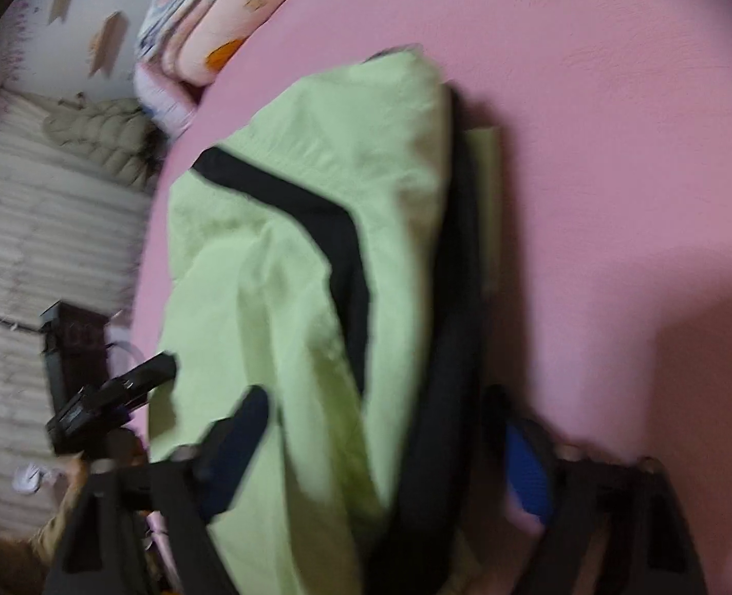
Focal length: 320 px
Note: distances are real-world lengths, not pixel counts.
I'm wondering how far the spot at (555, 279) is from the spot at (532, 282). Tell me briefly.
About 7 mm.
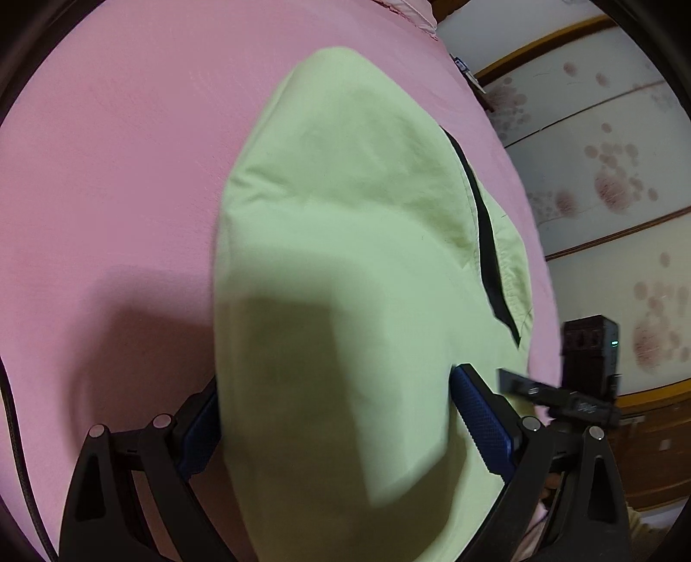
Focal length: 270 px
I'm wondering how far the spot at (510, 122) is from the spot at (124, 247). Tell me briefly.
About 1795 mm.
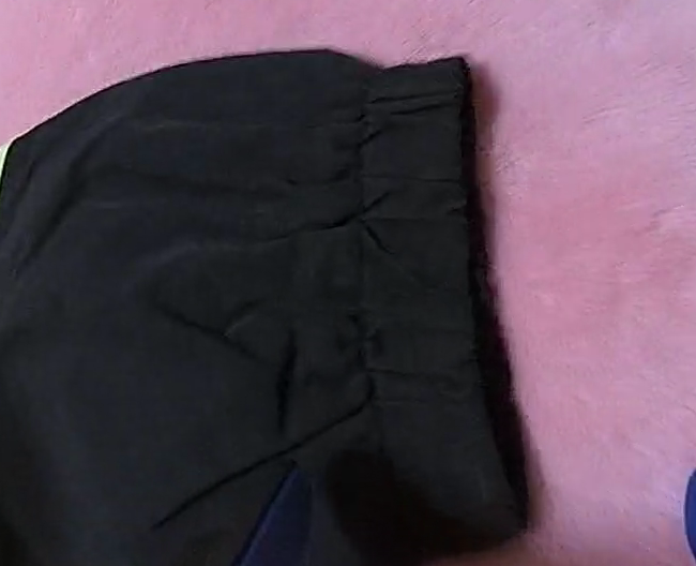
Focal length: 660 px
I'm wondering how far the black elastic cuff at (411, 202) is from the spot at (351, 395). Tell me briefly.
About 43 mm.
